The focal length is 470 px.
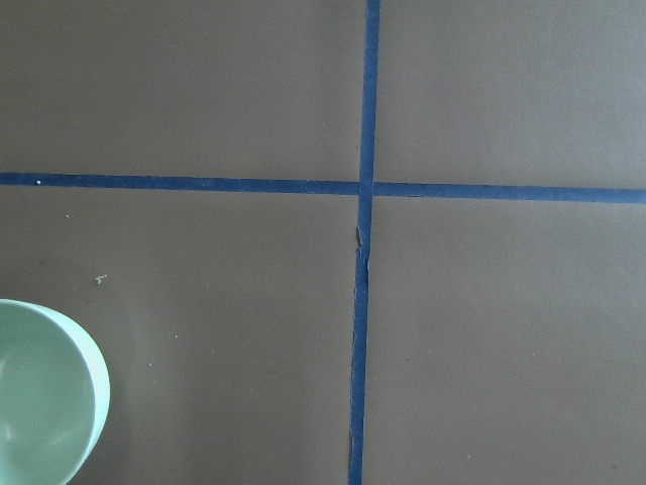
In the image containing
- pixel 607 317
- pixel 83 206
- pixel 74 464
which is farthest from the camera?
pixel 83 206

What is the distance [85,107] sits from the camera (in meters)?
0.36

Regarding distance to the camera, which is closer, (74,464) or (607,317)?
(74,464)

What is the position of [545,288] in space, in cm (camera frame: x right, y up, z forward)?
(16.0, -3.4, 33.7)

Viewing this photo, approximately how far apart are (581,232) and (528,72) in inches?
4.84

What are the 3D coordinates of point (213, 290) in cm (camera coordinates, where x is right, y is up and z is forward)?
(-8.3, -3.7, 35.0)

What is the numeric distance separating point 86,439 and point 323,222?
0.756ft

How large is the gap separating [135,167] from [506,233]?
0.920ft

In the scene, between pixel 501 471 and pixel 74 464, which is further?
pixel 501 471

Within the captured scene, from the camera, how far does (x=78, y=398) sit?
34.5 cm

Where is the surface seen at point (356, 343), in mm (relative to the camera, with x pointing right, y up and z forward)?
(24, -75, 343)

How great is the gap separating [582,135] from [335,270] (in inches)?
8.03

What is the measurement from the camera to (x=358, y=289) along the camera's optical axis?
1.129 feet

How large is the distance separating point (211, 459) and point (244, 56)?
303 mm

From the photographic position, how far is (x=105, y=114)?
0.36 m

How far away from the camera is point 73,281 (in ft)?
1.17

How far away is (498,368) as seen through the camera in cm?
33.7

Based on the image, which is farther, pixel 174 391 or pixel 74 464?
pixel 174 391

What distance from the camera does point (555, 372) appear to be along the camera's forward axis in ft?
1.10

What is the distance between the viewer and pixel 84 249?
1.167 ft

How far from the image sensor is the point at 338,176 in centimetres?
34.6

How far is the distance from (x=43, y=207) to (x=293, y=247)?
195 millimetres

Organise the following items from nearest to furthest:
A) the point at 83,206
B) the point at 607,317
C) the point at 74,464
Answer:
the point at 74,464, the point at 607,317, the point at 83,206
